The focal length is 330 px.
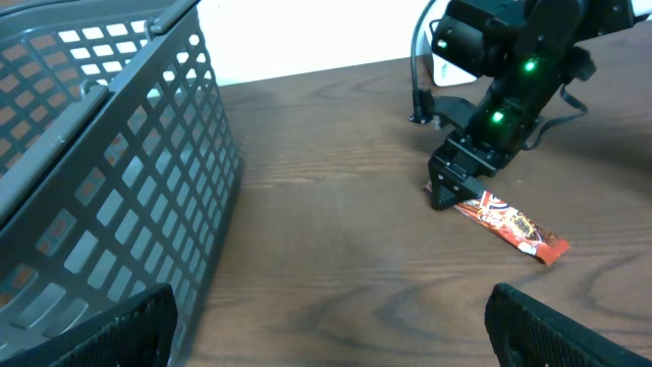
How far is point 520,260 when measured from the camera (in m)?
0.39

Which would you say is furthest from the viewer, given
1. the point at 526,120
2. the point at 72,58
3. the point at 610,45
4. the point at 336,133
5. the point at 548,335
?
the point at 610,45

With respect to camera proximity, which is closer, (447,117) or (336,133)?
(447,117)

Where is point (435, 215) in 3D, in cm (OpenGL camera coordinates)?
(14.3, -4.3, -44.4)

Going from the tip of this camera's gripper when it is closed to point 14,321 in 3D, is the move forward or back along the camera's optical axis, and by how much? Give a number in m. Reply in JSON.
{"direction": "forward", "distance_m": 0.071}

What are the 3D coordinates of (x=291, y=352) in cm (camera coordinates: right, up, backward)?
(-4.0, -18.0, -35.2)

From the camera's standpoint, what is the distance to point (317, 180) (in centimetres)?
51.6

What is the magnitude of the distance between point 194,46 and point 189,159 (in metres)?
0.12

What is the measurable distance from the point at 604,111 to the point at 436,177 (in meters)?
0.36

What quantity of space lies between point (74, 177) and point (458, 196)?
1.167 ft

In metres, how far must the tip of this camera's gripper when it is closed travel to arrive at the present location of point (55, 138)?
0.19

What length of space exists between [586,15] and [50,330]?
0.41 meters

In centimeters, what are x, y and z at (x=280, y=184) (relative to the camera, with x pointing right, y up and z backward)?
(-7.6, 0.0, -52.2)

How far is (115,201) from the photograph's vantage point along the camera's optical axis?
0.772 feet

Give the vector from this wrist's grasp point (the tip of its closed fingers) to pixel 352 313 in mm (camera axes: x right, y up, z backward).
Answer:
(28, -112, -275)

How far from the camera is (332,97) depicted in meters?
0.67

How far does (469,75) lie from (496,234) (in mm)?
346

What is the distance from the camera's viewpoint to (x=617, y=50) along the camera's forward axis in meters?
0.64

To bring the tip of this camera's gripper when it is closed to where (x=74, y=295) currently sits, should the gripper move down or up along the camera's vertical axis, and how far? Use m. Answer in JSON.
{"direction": "down", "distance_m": 0.034}

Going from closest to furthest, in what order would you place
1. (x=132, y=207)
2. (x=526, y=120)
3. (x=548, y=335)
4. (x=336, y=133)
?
(x=548, y=335) → (x=132, y=207) → (x=526, y=120) → (x=336, y=133)

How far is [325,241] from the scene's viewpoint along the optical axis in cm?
44.0

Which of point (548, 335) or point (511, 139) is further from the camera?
point (511, 139)

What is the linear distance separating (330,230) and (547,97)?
289 millimetres

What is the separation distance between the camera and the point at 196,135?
0.36 meters

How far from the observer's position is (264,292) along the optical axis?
40.3 cm

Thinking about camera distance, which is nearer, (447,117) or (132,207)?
(132,207)

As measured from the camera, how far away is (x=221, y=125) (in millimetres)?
437
